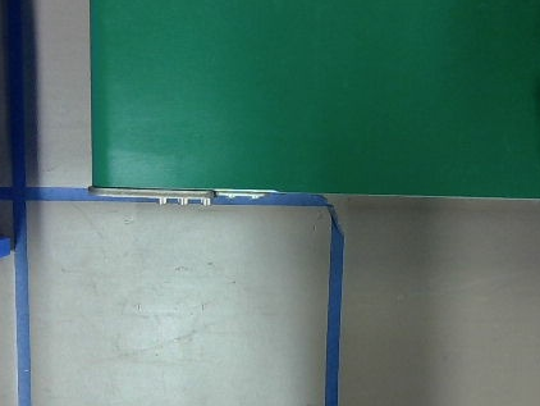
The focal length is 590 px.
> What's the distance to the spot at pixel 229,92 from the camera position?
37.4cm.
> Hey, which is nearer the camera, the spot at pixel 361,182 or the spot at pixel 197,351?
The nearer one is the spot at pixel 361,182.
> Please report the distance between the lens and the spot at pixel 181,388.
Depth: 46.4cm.
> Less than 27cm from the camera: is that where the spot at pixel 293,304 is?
No.
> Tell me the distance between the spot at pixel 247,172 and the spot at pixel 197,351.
~16.5cm
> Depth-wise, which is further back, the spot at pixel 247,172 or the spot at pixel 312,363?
The spot at pixel 312,363 is more distant.
